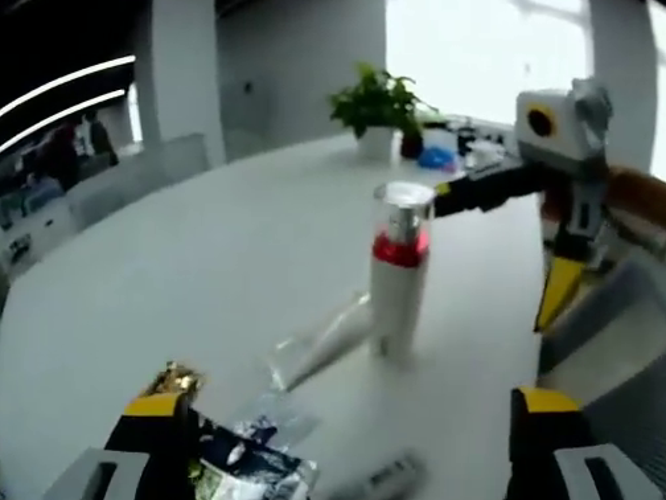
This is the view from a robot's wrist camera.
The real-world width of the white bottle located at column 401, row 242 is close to 4 cm.
